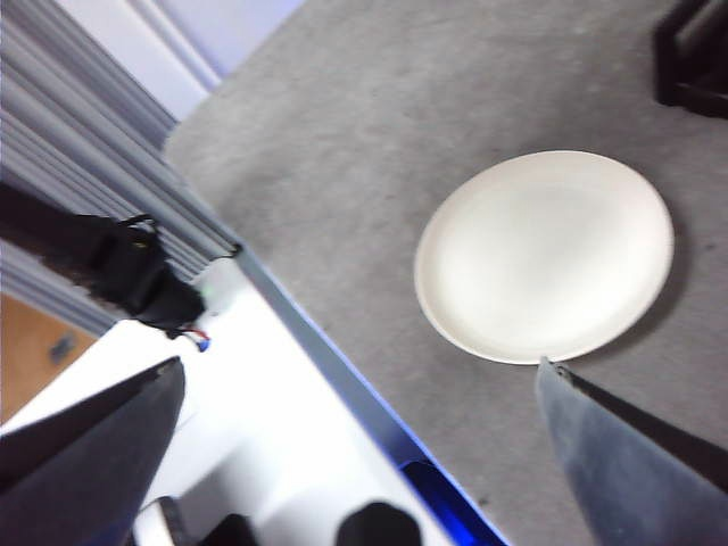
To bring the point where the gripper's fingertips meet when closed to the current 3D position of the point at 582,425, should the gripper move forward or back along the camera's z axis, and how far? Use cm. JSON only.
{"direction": "back", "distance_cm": 2.2}

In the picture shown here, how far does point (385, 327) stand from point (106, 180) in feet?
4.094

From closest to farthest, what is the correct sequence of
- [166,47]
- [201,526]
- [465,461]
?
[465,461]
[201,526]
[166,47]

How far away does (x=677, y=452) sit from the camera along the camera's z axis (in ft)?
0.291

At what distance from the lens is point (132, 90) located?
1347 millimetres

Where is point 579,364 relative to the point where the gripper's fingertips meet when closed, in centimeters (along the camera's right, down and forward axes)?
(15.4, 4.4, 25.0)

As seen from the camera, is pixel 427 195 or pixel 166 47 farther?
pixel 166 47

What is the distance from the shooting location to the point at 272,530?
42.9cm

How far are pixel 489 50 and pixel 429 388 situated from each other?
1.326ft

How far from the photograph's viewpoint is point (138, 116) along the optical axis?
1392 millimetres

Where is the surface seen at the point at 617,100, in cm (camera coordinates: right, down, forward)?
(22.9, -16.1, 48.4)

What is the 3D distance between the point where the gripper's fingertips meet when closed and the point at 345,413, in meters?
0.336

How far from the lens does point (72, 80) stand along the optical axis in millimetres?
1265

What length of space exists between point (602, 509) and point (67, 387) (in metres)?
0.705

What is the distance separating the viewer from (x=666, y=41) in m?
0.408

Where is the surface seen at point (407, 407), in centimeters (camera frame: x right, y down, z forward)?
(2.9, 11.4, 42.9)

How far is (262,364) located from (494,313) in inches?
9.54

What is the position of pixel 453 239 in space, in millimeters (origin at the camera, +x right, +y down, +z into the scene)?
(77, -31, 489)

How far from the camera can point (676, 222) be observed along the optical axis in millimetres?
403

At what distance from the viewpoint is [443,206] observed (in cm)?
49.0

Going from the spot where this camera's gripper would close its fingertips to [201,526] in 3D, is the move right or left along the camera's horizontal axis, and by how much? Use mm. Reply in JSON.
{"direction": "left", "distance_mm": 153}

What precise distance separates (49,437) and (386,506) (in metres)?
0.100

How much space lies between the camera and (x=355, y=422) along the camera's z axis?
0.446 meters

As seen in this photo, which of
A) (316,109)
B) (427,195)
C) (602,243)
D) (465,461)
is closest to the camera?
(465,461)

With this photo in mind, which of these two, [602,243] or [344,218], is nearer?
[602,243]

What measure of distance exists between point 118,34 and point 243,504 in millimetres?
1234

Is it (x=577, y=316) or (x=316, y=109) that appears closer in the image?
(x=577, y=316)
